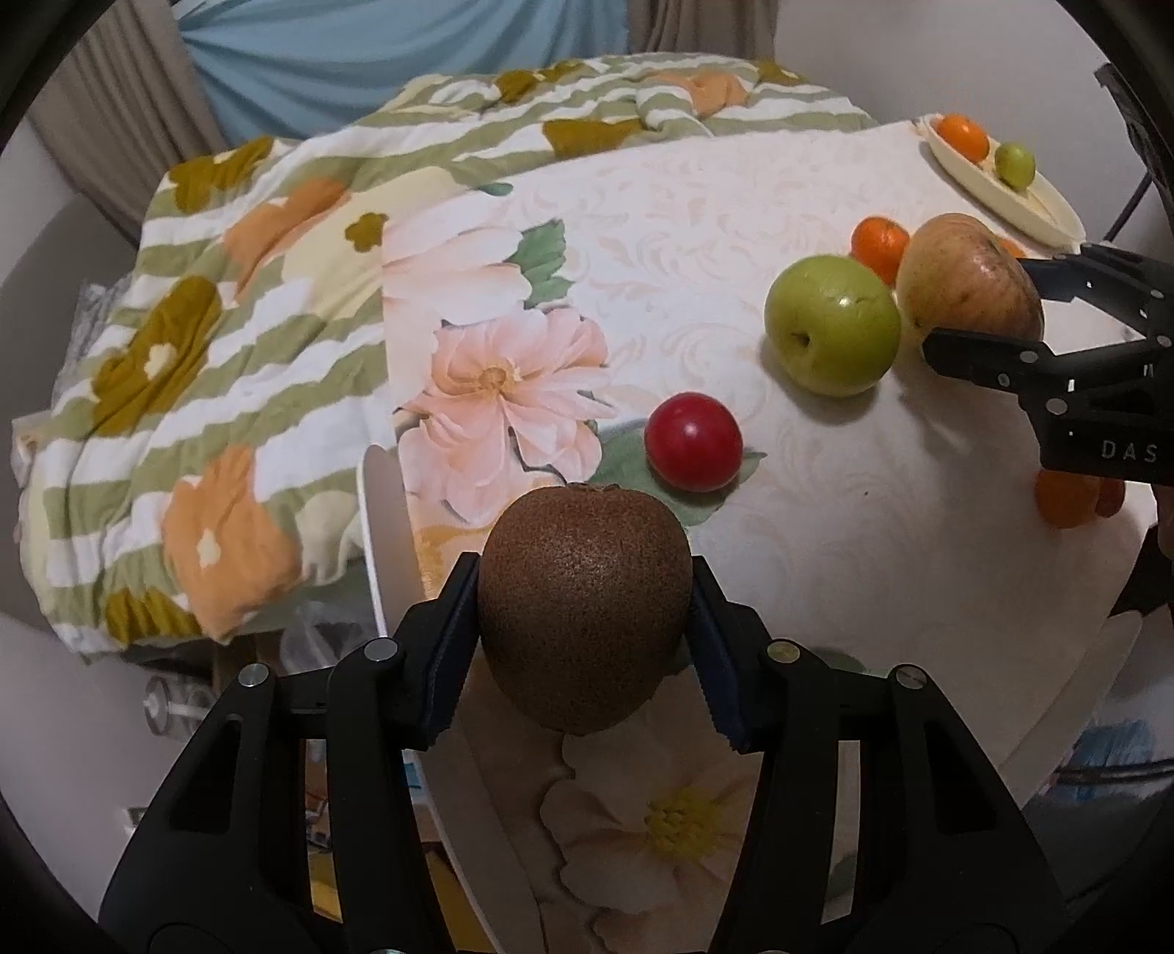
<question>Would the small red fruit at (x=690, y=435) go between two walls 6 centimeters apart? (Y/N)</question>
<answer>Y.</answer>
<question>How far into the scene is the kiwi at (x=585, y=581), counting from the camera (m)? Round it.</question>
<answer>About 0.09 meters.</answer>
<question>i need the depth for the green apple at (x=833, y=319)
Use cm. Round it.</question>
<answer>Estimated at 13 centimeters.</answer>
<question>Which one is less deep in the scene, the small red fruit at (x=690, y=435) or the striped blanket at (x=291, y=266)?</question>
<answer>I'd say the small red fruit.</answer>
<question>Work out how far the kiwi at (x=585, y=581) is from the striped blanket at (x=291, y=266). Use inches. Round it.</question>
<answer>About 26 inches apart.</answer>
